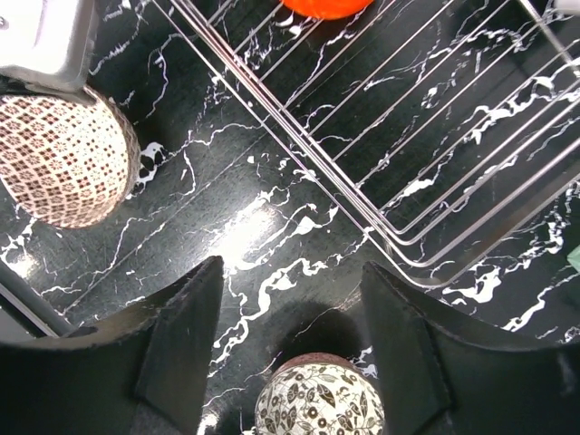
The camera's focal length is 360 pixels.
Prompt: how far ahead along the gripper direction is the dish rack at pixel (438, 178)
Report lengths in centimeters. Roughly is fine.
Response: 16

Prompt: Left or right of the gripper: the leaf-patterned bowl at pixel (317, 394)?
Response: right

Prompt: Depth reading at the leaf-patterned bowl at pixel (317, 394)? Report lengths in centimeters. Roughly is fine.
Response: 36

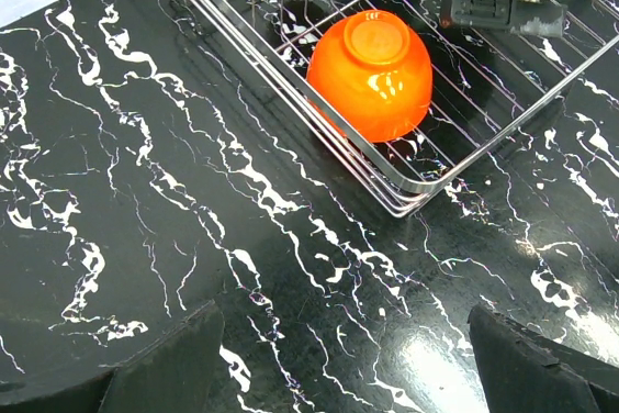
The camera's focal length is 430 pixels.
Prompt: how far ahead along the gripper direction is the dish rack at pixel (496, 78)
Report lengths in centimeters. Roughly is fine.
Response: 33

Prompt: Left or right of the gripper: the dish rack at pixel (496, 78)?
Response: right

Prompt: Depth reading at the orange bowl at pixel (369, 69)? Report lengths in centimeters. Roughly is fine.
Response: 32

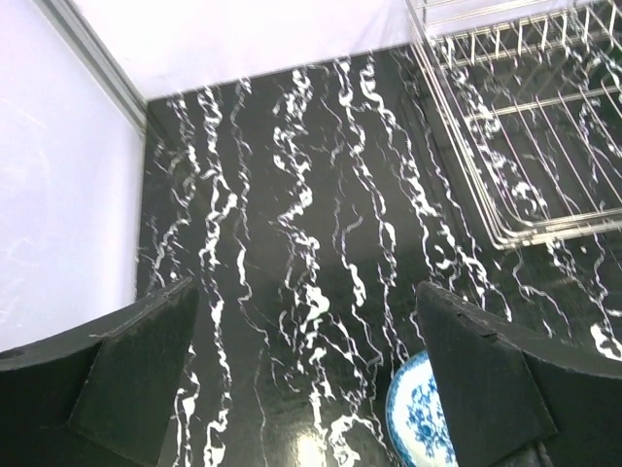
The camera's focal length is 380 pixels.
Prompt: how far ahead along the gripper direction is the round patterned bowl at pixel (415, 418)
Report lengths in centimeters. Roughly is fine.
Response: 2

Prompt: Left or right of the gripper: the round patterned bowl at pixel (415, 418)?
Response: right

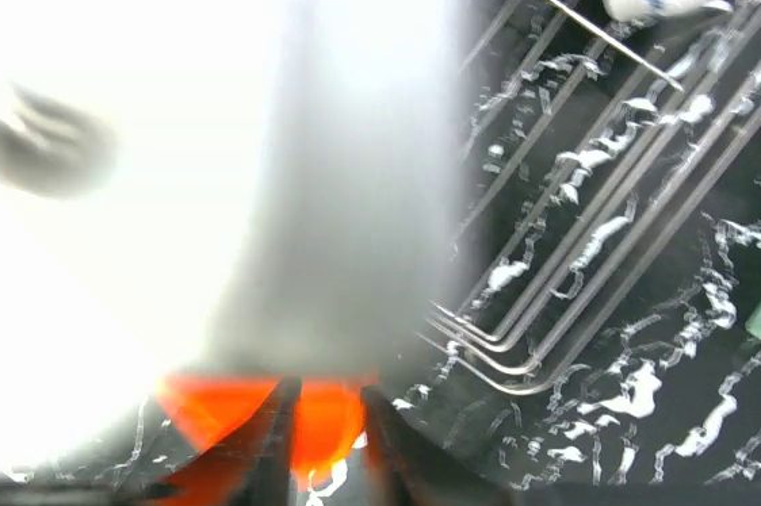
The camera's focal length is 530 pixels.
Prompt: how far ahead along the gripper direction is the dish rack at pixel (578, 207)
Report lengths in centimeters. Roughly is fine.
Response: 21

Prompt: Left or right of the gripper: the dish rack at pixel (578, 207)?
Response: right

